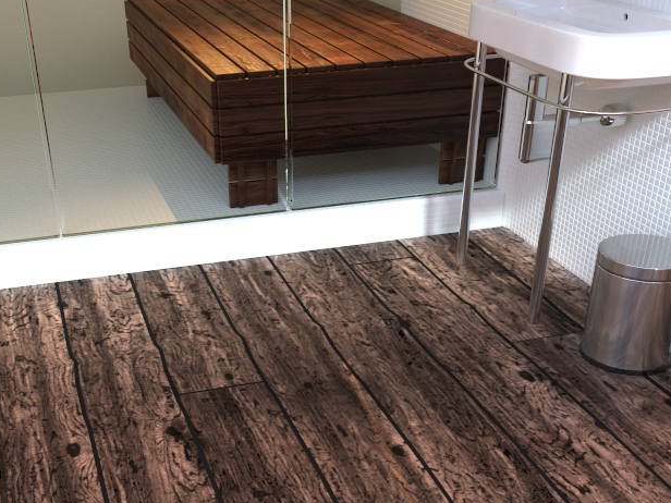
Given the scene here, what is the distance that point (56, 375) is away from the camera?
89.3 inches

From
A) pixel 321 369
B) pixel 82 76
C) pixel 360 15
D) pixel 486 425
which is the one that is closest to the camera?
pixel 486 425

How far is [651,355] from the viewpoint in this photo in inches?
89.7

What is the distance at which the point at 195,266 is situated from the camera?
2.89 m

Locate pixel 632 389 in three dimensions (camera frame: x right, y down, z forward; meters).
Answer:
(0.68, 0.32, 2.24)

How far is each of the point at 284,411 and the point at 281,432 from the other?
0.09 m

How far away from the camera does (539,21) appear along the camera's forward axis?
2.26 meters

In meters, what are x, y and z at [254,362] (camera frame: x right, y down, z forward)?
(-0.20, 0.27, 2.34)

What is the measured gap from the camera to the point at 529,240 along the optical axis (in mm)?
3062

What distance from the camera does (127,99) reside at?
8.70ft

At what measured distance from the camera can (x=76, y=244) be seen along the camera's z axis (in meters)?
2.74

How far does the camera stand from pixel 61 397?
217 centimetres

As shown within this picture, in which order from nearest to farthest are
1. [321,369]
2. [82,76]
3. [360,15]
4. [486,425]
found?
[486,425] → [321,369] → [82,76] → [360,15]

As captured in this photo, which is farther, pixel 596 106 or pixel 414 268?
pixel 414 268

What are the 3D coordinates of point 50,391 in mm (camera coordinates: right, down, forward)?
(-665, 325, 2197)

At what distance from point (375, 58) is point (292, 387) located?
1.08m

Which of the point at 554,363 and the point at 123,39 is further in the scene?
the point at 123,39

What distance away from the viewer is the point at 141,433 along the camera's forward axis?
2038 mm

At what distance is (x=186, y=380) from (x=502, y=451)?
75 cm

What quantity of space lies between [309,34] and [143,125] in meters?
0.53

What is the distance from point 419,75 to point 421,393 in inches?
43.0

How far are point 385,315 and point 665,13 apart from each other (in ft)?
3.21

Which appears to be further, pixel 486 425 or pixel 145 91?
pixel 145 91
